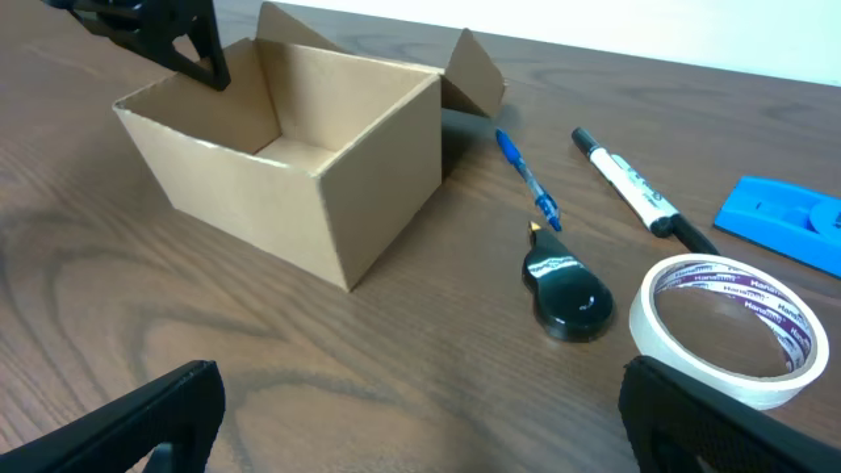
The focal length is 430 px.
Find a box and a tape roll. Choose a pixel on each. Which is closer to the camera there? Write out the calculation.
Box: pixel (331, 132), depth: about 40.1 cm
Tape roll: pixel (719, 275), depth: about 26.5 cm
Depths: 26.5 < 40.1
Closer: tape roll
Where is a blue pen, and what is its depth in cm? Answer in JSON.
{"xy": [544, 202], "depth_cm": 33.2}
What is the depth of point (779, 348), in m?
0.24
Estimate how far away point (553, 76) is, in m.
0.50
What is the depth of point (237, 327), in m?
0.28
